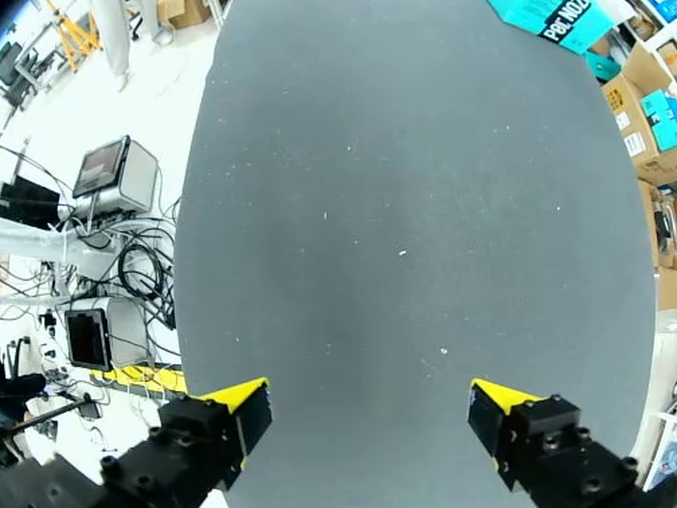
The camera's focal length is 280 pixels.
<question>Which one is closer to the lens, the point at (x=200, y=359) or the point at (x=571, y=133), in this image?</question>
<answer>The point at (x=200, y=359).</answer>
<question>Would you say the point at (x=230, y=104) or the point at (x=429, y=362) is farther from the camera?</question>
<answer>The point at (x=230, y=104).</answer>
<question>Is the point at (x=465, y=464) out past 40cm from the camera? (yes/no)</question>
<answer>No.</answer>
